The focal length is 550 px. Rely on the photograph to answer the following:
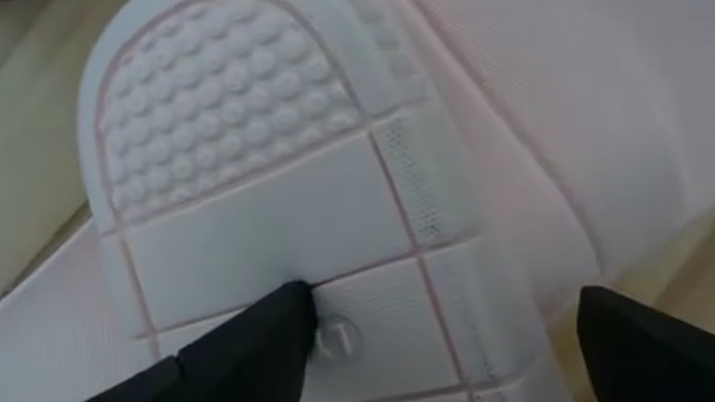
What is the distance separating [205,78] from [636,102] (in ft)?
0.30

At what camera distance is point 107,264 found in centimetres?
13.1

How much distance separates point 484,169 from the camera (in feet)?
0.37

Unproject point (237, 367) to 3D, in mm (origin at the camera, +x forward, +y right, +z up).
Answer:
(72, -16, -22)

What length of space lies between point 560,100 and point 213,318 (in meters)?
0.09

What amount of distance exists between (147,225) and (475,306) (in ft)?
0.25

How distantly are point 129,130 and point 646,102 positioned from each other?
4.50 inches

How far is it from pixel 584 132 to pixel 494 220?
0.03 m

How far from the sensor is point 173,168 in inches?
4.76

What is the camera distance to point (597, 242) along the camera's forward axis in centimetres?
11.3

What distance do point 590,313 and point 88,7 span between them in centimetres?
15.9

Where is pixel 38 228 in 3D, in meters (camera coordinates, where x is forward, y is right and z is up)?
(0.166, -0.094, -0.008)

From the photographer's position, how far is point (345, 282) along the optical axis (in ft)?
0.35

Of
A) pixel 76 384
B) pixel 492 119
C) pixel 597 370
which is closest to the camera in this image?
pixel 597 370

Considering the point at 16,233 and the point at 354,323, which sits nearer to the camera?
the point at 354,323

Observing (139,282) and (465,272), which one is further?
(139,282)

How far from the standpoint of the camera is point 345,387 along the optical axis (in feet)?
0.35

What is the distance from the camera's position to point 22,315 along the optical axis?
15.8 cm

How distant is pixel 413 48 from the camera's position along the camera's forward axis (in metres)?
0.11

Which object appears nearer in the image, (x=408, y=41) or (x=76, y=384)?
(x=408, y=41)

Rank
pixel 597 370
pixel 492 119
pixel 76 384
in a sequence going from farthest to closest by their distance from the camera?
pixel 76 384
pixel 492 119
pixel 597 370

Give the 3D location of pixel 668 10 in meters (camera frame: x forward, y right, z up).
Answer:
(0.117, 0.069, 0.042)

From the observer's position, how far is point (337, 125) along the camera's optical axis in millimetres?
104
